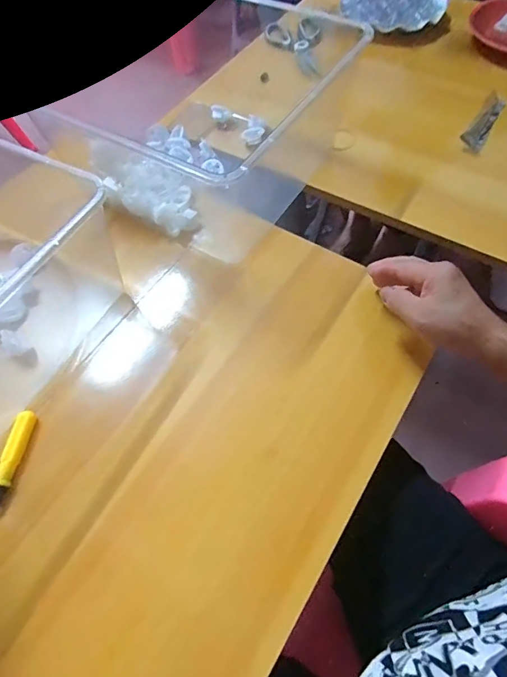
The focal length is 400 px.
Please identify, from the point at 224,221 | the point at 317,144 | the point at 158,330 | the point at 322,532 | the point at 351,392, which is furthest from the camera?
the point at 317,144

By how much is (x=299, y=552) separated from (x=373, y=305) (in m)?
0.26

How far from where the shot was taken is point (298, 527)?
346 millimetres

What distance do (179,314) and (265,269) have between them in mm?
115

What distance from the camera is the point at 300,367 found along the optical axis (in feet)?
1.36

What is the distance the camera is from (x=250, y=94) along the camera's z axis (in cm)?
65.3

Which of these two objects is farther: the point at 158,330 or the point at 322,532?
the point at 158,330

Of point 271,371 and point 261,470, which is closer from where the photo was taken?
point 261,470

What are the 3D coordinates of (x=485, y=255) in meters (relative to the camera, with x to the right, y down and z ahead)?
(0.271, -0.097, 0.471)

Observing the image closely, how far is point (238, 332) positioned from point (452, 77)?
0.59 m

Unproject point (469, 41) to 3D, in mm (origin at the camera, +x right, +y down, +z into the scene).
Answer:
(369, -507, 690)

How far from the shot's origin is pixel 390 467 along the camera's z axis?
0.46m

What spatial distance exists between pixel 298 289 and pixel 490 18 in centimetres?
68.0

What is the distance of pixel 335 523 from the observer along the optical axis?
0.34 metres

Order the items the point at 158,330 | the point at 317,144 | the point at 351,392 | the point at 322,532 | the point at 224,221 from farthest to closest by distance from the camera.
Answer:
the point at 317,144 → the point at 224,221 → the point at 158,330 → the point at 351,392 → the point at 322,532

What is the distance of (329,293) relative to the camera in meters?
0.46

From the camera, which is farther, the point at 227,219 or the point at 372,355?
the point at 227,219

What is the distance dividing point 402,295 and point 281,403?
15.1 cm

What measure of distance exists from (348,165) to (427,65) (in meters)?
0.31

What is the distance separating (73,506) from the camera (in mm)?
365

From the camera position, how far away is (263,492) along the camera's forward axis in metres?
0.36

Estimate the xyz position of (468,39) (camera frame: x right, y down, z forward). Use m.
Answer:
(0.368, -0.511, 0.692)

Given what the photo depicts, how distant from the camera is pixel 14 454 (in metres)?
0.37
